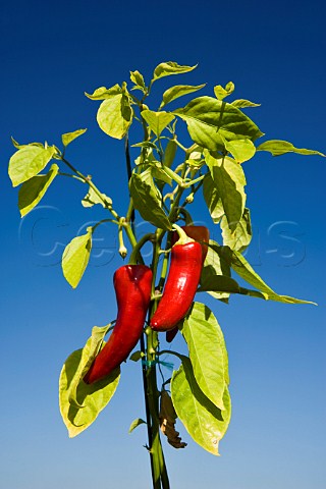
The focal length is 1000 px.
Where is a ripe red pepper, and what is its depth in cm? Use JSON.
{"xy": [125, 320], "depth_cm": 99.3}
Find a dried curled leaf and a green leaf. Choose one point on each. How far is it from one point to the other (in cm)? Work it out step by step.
Dried curled leaf: at (169, 421), depth ≈ 103.5 cm
Green leaf: at (82, 392), depth ≈ 103.0 cm
Difference in the image plane ≈ 9.6 cm
Depth difference = 103.5 − 103.0 = 0.5 cm
Total distance = √(difference in the image plane² + depth difference²) = √(9.6² + 0.5²) = 9.6 cm
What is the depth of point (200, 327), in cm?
101.8
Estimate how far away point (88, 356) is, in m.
1.023
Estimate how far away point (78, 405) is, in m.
1.015
